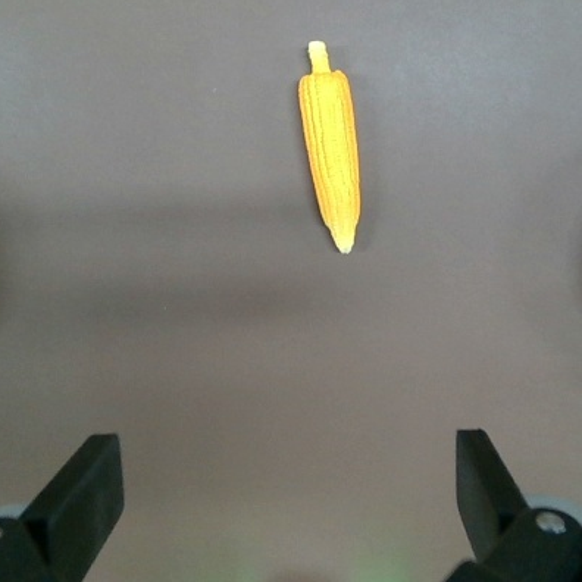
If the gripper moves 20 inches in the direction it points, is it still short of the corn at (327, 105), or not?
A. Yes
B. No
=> B.
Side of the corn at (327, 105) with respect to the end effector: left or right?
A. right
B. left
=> A.
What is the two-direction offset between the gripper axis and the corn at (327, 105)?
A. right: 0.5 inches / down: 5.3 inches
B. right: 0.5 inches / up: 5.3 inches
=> B.
